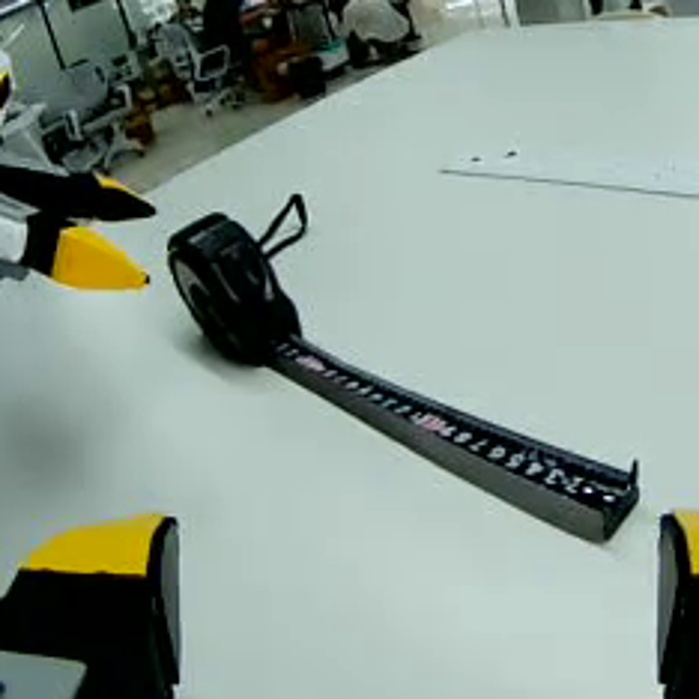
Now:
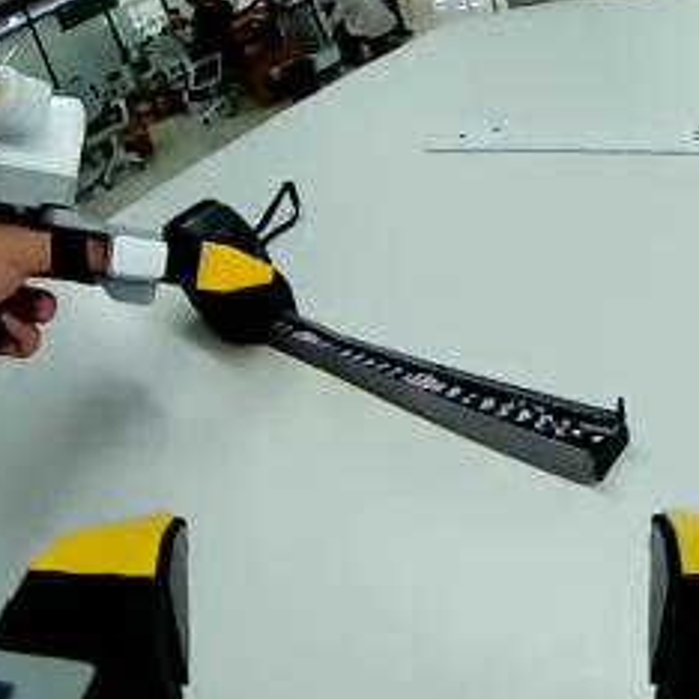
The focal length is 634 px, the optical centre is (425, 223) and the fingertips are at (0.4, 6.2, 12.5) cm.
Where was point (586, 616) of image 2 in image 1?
[590, 672]
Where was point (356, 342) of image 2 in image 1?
[363, 373]
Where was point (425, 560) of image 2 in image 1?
[428, 607]
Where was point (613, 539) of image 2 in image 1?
[620, 598]
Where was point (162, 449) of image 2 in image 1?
[161, 464]
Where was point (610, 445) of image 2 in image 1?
[620, 506]
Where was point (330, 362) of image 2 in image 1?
[335, 393]
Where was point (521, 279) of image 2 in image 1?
[532, 320]
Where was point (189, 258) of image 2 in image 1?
[196, 273]
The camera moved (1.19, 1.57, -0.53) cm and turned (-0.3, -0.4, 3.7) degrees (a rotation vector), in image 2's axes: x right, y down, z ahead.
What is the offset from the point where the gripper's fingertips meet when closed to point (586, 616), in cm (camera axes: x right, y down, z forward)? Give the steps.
Match in image 1: (590, 672)
Lens distortion: too large to triangulate
Depth by eye: about 16.9 cm
Right of the camera: about 5.2 cm
Down from the camera: about 12.5 cm
Offset = (right, down, depth) - fingertips = (5.2, 12.5, 16.9) - (0.4, 6.2, 12.5) = (4.8, 6.3, 4.4) cm
Between the fingers? no
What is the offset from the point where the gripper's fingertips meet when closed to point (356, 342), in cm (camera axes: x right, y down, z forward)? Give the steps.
Match in image 1: (363, 373)
Lens distortion: small
Without the rotation = (363, 373) rotated by (0.3, 0.4, -3.7) degrees = (377, 373)
Shift in y = 373 - 342 = 31 px
Pixels from centre = 373 - 223 = 150 px
Depth = (focal length * move down - pixels from centre * move ahead) / shift = (634 * 1.57 - 150 * (-0.53)) / 31 = (995.38 - (-79.5)) / 31 = 1074.88 / 31 = 34.7 cm
Right of the camera = (x - centre x) * depth / focal length = (356 - 425) * 34.7 / 634 = -3.8 cm
Down from the camera = (y - centre y) * depth / focal length = (342 - 223) * 34.7 / 634 = 6.5 cm
Offset = (right, down, depth) - fingertips = (-3.8, 6.5, 34.7) - (0.4, 6.2, 12.5) = (-4.2, 0.3, 22.2) cm
Between the fingers? no
